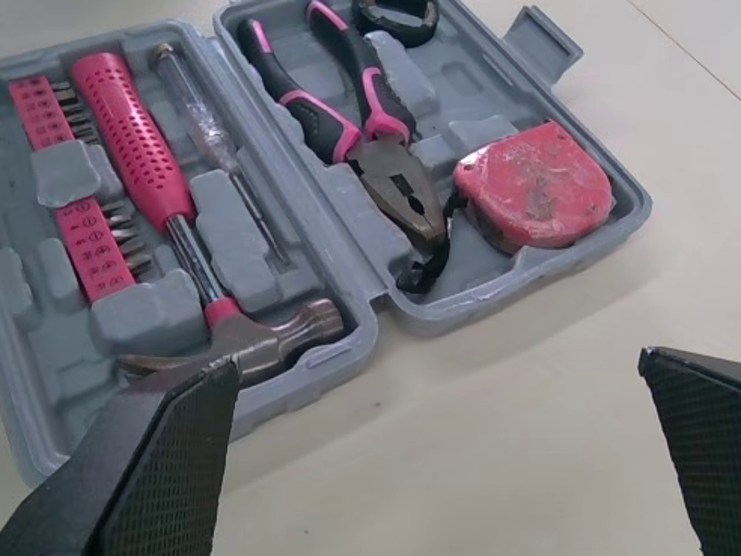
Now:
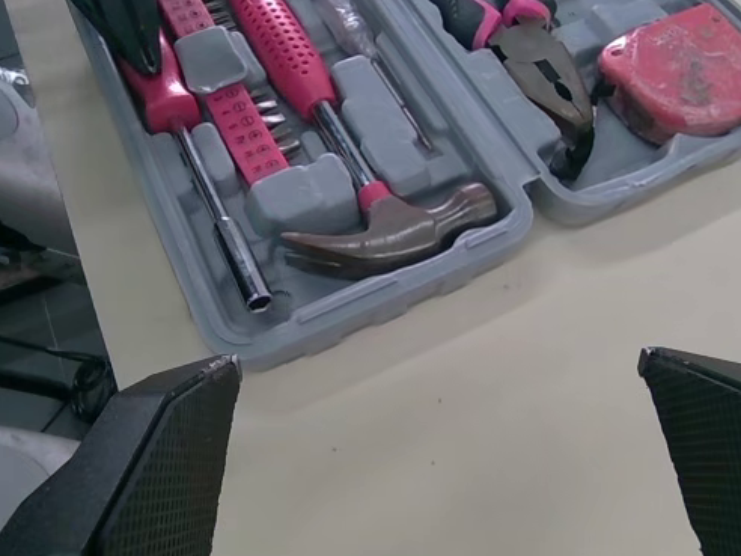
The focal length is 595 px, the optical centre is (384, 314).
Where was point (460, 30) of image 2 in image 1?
[319, 145]
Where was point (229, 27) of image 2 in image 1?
[89, 140]
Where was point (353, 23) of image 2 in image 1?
[214, 138]
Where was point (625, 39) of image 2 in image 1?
[477, 155]
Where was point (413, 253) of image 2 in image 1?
[255, 373]
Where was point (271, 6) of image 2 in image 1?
[133, 120]
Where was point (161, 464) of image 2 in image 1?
on the gripper
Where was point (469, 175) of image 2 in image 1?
[321, 289]
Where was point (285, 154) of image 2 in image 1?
[133, 270]
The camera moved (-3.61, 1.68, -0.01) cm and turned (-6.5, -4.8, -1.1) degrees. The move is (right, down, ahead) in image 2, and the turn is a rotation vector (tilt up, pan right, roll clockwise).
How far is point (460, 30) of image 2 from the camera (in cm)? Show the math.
Same point in image 1: (319, 145)
Lens distortion: small
With the camera's turn undone = (319, 145) rotated by (6.5, 4.8, 1.1) degrees = (372, 70)
Parallax in x = 372 − 460 = -88 px
Pixels from centre = 372 − 384 = -12 px
Depth = (focal length × move right − pixels from centre × move ahead) / parallax = (595 × (-3.61) − (-12) × (-0.01)) / (-88) = (-2147.95 − 0.12) / (-88) = -2148.07 / (-88) = 24.4 cm
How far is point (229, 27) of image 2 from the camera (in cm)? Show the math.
Same point in image 1: (89, 140)
Lens distortion: small
With the camera's turn undone = (89, 140) rotated by (6.5, 4.8, 1.1) degrees = (142, 67)
Parallax in x = 142 − 229 = -87 px
Pixels from centre = 142 − 384 = -242 px
Depth = (focal length × move right − pixels from centre × move ahead) / parallax = (595 × (-3.61) − (-242) × (-0.01)) / (-87) = (-2147.95 − 2.42) / (-87) = -2150.37 / (-87) = 24.7 cm
